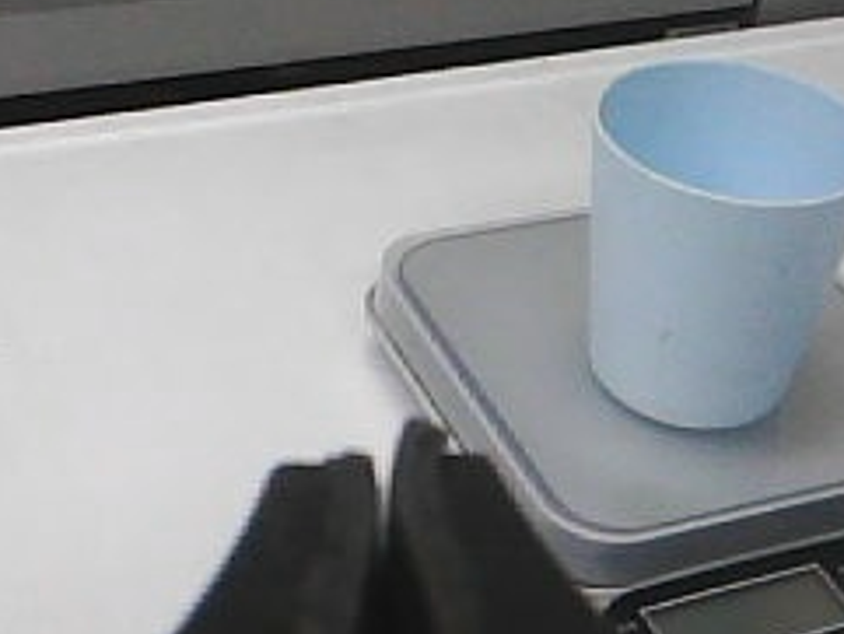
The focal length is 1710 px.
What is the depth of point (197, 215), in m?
0.61
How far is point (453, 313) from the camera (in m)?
0.52
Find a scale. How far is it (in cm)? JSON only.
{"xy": [838, 583], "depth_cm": 45.0}
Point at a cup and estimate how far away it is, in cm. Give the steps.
Location: (730, 166)
Edges: (644, 416), (760, 67)
Size in pixels = √((760 - 644)² + (416 - 67)²) = 368 px
True size ≈ 10.3 cm
Depth = focal length · true size / size in pixels = 1710 · 10.3 / 368 = 47.9 cm
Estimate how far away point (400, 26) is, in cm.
70.5
